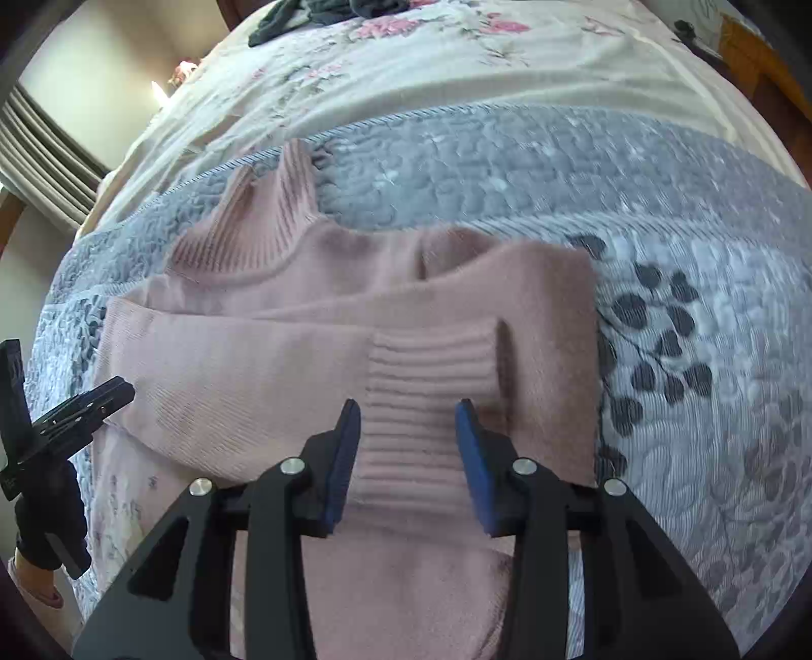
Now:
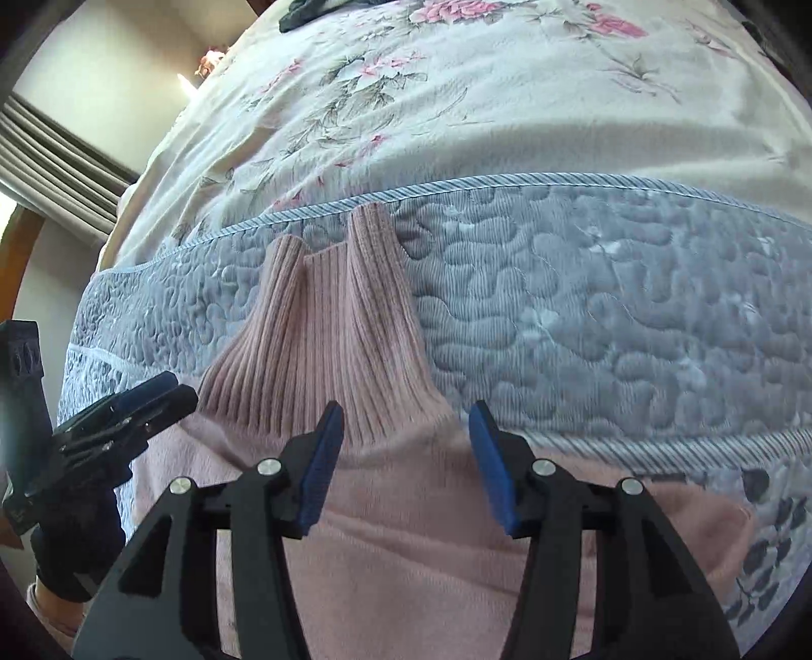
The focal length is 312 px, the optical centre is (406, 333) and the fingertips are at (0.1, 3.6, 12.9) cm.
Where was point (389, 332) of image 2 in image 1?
[297, 197]
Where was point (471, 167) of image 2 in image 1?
[362, 118]
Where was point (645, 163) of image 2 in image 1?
[476, 98]
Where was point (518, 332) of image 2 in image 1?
[373, 185]
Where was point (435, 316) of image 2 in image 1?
[327, 191]
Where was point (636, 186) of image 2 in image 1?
[463, 109]
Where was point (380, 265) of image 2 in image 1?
[297, 167]
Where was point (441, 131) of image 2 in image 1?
[346, 101]
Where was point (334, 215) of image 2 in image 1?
[275, 156]
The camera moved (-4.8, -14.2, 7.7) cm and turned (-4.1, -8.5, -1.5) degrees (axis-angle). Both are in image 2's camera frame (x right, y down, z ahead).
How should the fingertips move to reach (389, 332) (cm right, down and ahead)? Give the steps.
In image 1: (297, 197)
Lens distortion: too large to triangulate
Depth by eye ≈ 17.4 cm
Right of the camera = (x − centre x) × depth / focal length = (389 − 406) × 17.4 / 312 = -0.9 cm
Down from the camera = (y − centre y) × depth / focal length = (332 − 333) × 17.4 / 312 = -0.1 cm
Offset = (right, down, depth) − fingertips = (-0.9, -0.1, 17.4) − (0.1, 3.6, 12.9) = (-1.0, -3.7, 4.5) cm
Would the fingertips close on that exact spot? no
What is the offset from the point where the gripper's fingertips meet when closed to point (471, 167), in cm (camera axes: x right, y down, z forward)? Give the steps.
In image 1: (362, 118)
Lens distortion: too large to triangulate
Depth by eye ≈ 18.9 cm
Right of the camera ≈ 4.4 cm
Down from the camera ≈ -11.3 cm
Offset = (right, down, depth) − fingertips = (4.4, -11.3, 18.9) − (0.1, 3.6, 12.9) = (4.3, -14.9, 6.0) cm
Would the fingertips close on that exact spot? no
